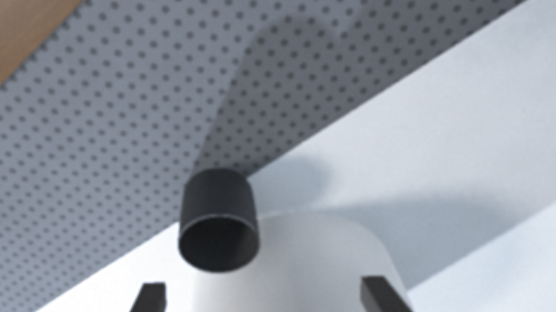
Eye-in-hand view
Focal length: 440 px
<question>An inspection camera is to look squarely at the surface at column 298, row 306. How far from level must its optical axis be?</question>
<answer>Approximately 0°</answer>
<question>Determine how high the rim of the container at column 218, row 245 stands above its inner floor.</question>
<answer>Approximately 4 centimeters</answer>
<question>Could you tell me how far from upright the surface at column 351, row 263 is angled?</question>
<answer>Approximately 1°</answer>
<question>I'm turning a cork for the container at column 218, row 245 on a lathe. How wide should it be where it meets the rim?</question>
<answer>Approximately 5 centimeters</answer>
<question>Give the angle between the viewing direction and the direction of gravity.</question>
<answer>Approximately 35°</answer>
